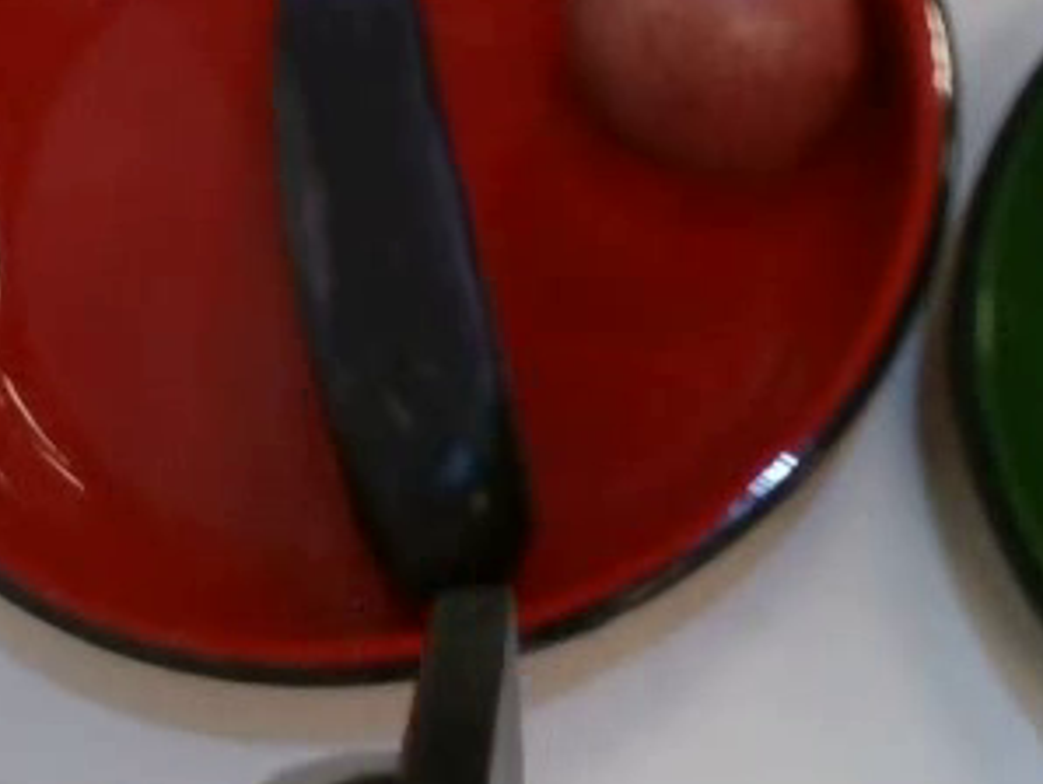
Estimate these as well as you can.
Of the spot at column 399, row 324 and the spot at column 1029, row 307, the spot at column 1029, row 307 is lower.
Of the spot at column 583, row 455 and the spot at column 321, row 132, the spot at column 321, row 132 is higher.
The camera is 40.5 cm above the table.
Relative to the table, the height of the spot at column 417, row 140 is 4.3 cm.
